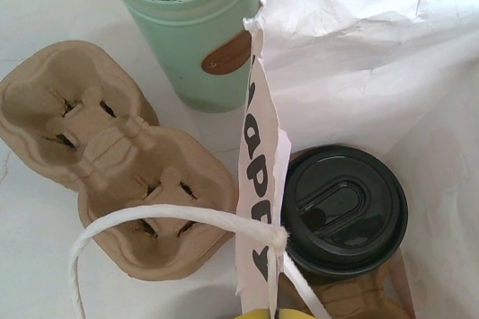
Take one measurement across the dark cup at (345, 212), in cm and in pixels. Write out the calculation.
True size ≈ 8.4 cm
Opposite edges: (345, 146), (345, 278)
Apparent size = 278 − 146 = 132 px
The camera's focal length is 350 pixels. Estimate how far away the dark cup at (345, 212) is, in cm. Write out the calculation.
Distance from the camera = focal length × true size ÷ apparent size = 350 × 8.4 ÷ 132 = 22.3 cm
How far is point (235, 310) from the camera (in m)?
0.330
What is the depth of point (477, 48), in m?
0.159
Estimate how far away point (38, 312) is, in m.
0.336
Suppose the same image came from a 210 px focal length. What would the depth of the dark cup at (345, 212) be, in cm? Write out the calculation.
Distance from the camera = focal length × true size ÷ apparent size = 210 × 8.4 ÷ 132 = 13.4 cm
